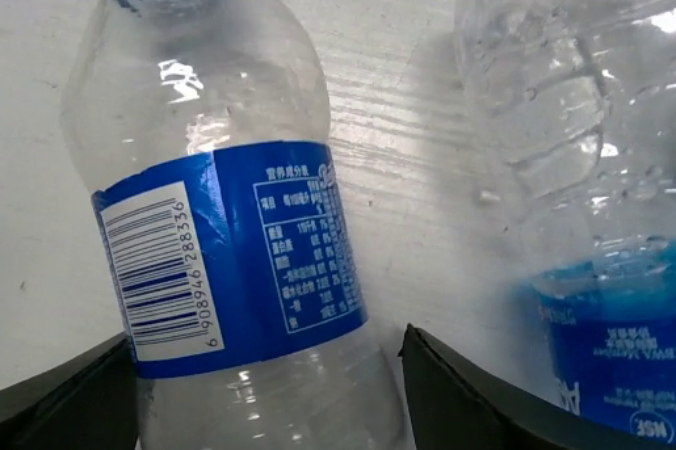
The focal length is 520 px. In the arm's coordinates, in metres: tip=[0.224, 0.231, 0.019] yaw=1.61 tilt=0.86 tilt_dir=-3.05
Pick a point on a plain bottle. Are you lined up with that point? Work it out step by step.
Plain bottle: pixel (289, 440)
Where the gripper would land if lowered vertically: (277, 340)
Error right in the image ≈ 0.005 m
Error up in the image ≈ -0.019 m
Image right, in the arm's axes = (cos(yaw), sin(yaw)) = (cos(1.61), sin(1.61)) = (-0.039, 0.999)
Image up, in the arm's axes = (-sin(yaw), cos(yaw)) = (-0.999, -0.039)
Move = error right × image right + error up × image up = 0.005 × (-0.039, 0.999) + (-0.019) × (-0.999, -0.039) = (0.019, 0.006) m
Target = tip + move = (0.224, 0.231) + (0.019, 0.006) = (0.243, 0.237) m
Distance to move = √(0.019² + 0.006²) = 0.01992 m
Lined up (within 0.02 m)? 0.01992 < 0.02, so yes
